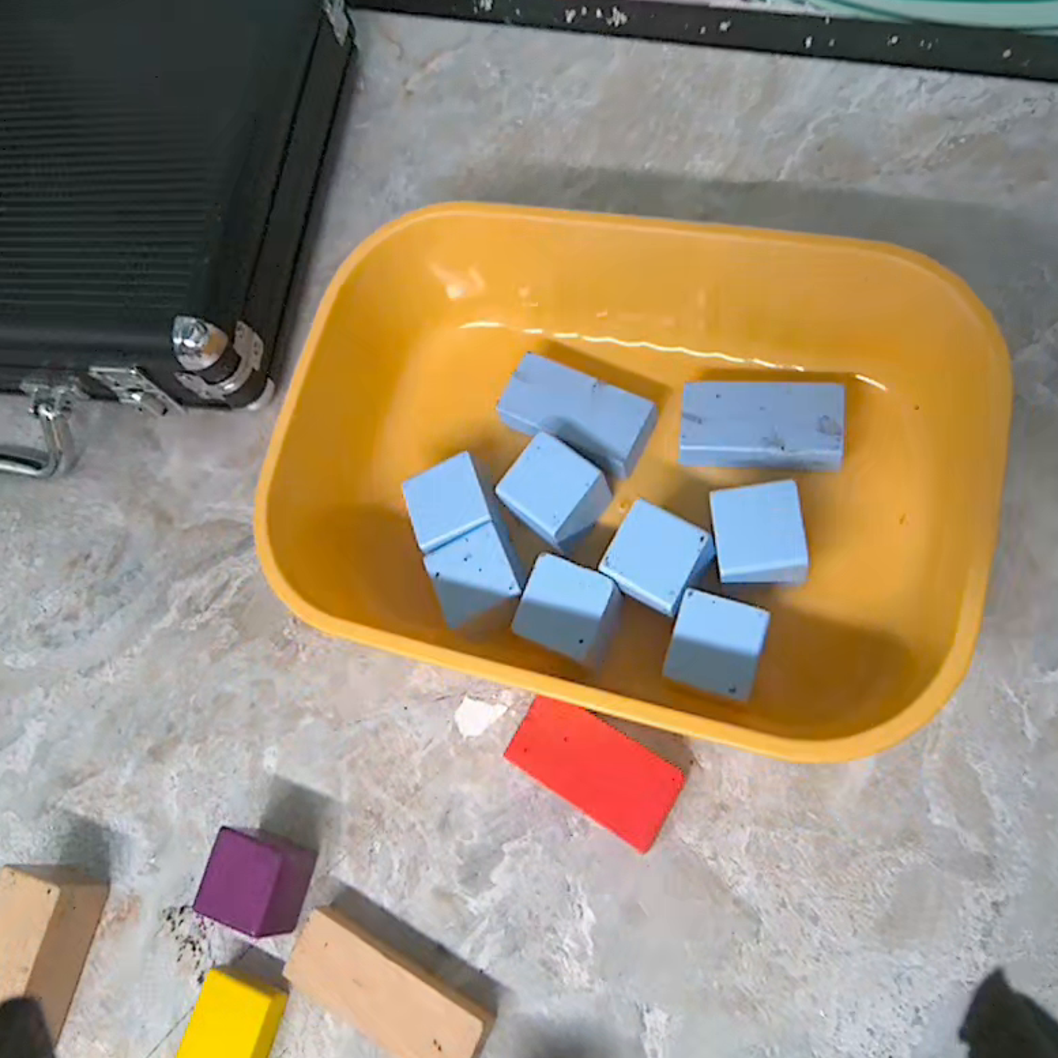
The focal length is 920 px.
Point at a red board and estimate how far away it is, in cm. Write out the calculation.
Position in the image: (569, 748)
Endpoints: (521, 722), (668, 814)
Apparent size = sqrt((668 - 521)^2 + (814 - 722)^2) = 173 px
Physical size ≈ 5.9 cm
Distance = focal length * physical size / apparent size = 920 * 5.9 / 173 = 31.4 cm
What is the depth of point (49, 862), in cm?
38.2
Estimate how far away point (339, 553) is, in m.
0.377
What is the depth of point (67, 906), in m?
0.352
